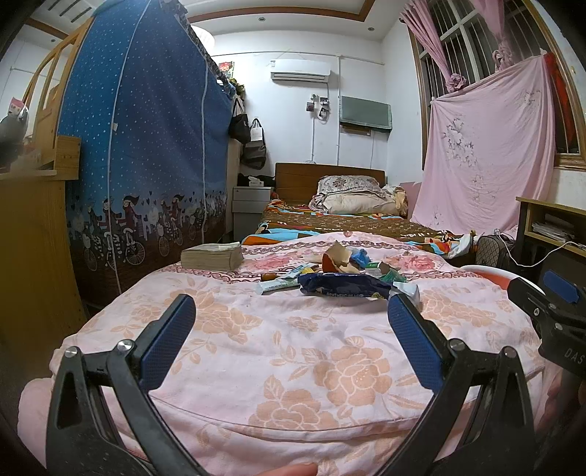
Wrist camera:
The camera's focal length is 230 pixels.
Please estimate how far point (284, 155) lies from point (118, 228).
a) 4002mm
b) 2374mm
b)

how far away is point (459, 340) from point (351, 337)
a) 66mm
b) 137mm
b)

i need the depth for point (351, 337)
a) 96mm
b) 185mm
b)

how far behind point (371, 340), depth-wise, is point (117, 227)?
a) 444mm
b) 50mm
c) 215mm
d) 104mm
a)

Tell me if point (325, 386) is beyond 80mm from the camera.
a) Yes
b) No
a)

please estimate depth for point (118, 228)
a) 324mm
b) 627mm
b)

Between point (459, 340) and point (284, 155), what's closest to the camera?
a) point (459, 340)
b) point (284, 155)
a)

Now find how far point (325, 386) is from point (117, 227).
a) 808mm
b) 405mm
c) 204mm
a)

